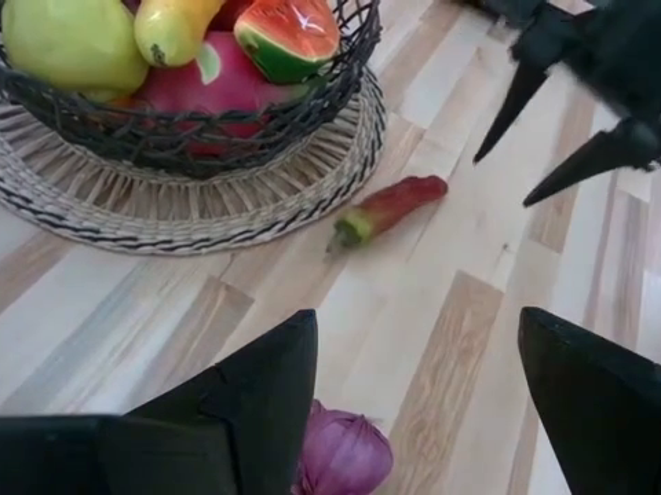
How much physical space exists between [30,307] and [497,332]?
13.44 inches

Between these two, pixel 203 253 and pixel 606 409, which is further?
pixel 203 253

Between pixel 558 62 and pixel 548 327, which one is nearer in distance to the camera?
pixel 548 327

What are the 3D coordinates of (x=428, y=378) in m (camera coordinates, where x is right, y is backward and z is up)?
(0.074, -0.329, -0.099)

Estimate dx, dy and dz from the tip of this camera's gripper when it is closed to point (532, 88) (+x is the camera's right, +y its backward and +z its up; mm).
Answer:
(103, -157, 119)

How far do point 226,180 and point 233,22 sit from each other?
12.2 cm

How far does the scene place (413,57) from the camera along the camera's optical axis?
0.539 m

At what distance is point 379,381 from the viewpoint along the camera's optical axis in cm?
32.2

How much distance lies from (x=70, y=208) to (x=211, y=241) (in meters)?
0.104

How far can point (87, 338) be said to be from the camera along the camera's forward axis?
1.016 feet

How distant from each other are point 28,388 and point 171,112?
0.625 ft

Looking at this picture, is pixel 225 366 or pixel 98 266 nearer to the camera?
pixel 225 366

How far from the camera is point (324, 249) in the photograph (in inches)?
14.73

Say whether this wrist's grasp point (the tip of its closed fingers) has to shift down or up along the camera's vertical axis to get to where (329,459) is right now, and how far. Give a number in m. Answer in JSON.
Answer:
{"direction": "down", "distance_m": 0.094}

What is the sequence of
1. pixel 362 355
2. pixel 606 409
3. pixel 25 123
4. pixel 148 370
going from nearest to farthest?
pixel 606 409 < pixel 148 370 < pixel 362 355 < pixel 25 123

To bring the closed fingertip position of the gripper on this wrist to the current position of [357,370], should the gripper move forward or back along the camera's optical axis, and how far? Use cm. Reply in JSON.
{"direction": "forward", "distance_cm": 21.7}

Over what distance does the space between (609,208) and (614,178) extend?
0.055m

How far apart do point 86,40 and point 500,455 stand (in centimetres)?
37.7

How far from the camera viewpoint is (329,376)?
12.56 inches

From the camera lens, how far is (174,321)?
1.063 feet

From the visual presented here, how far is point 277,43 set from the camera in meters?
0.321

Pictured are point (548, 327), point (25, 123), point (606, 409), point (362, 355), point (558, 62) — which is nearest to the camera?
point (606, 409)

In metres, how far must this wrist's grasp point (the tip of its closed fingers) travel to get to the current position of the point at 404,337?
0.243

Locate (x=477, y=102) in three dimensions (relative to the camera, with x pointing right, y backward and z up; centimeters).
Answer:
(17.5, -51.6, 17.3)

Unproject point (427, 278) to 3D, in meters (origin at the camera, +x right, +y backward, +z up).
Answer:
(0.083, -0.375, -0.027)

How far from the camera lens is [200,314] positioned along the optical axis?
33.0cm

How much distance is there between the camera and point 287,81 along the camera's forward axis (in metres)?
0.346
